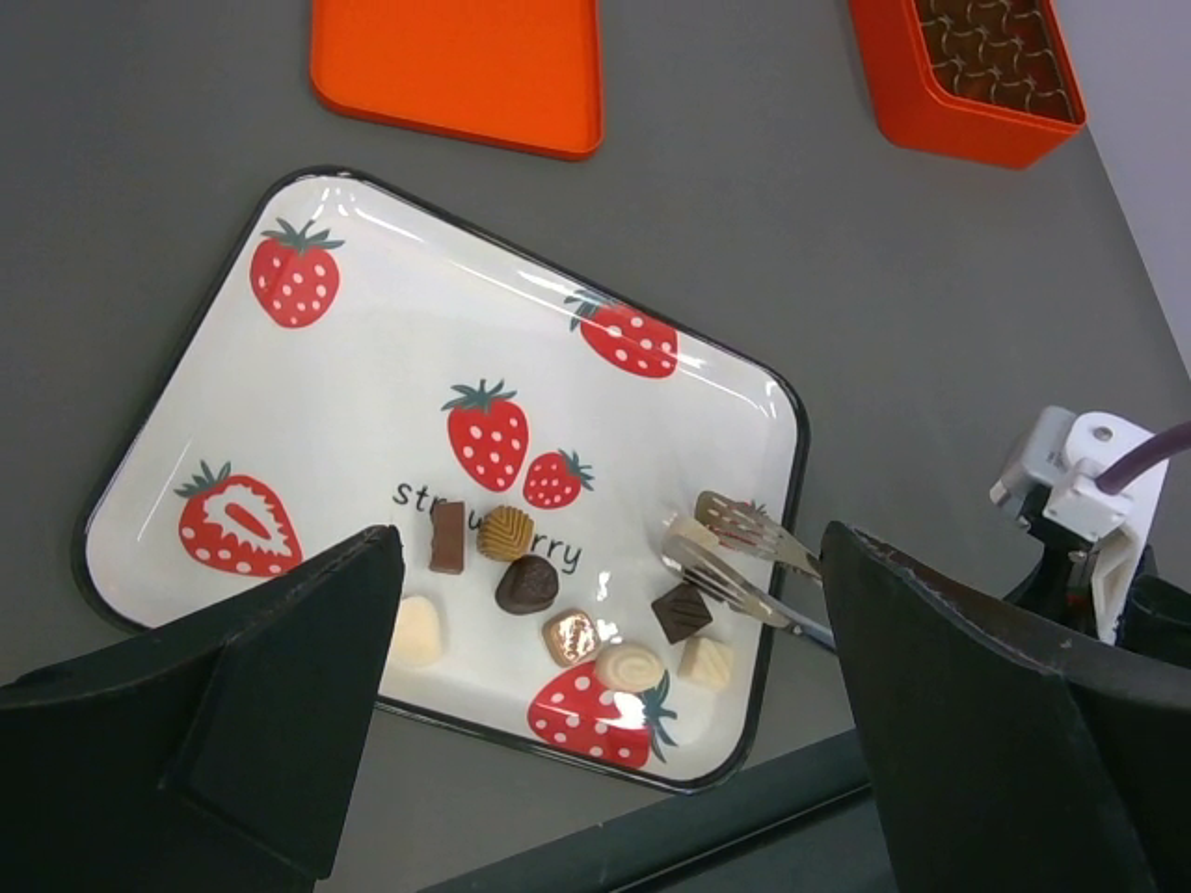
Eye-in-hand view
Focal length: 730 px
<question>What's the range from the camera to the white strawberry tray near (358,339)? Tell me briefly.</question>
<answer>Around 395 mm.</answer>
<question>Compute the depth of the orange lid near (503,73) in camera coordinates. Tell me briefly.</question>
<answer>Estimated at 478 mm.</answer>
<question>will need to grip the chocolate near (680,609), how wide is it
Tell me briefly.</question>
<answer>Around 27 mm, I'd say.</answer>
